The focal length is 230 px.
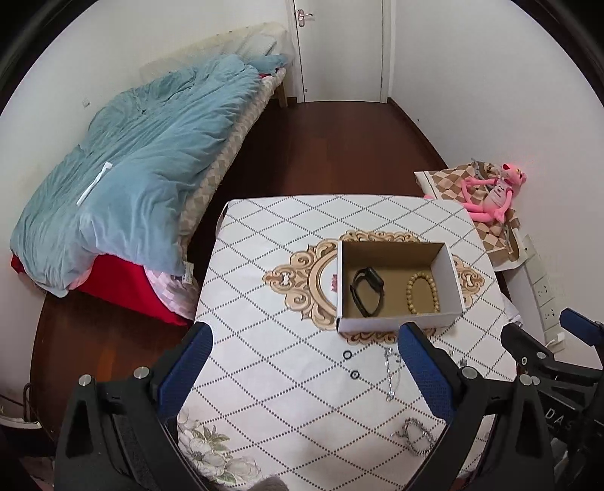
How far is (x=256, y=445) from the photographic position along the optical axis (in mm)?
242

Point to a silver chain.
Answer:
(391, 378)

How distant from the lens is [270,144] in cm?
150.2

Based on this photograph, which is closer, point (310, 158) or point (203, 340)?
point (203, 340)

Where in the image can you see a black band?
(367, 291)

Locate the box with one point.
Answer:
(396, 324)

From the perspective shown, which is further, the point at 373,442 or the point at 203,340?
the point at 373,442

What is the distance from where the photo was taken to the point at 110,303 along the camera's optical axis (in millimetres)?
918

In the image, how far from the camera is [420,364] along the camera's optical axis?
0.084m

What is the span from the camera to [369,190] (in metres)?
1.156

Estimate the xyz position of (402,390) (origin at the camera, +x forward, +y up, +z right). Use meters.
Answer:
(0.271, -0.191, 0.142)

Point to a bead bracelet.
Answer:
(423, 295)

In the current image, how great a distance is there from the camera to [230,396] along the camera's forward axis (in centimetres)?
28.6

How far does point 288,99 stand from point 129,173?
2.157 m

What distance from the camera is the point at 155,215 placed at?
38.4 cm

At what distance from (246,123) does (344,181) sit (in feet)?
2.009

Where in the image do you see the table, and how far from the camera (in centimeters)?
(264, 272), 40.3 centimeters

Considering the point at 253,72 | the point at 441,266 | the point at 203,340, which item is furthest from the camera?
the point at 253,72

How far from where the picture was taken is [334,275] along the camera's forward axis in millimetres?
389

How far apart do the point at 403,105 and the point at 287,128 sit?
1.076 m

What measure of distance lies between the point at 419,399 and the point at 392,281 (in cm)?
20.0

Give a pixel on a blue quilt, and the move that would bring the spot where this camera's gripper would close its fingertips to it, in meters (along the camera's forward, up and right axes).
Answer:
[125,178], offset (0.238, 0.205, -0.385)

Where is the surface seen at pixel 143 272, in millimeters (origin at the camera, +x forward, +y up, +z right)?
(445, -35, -371)
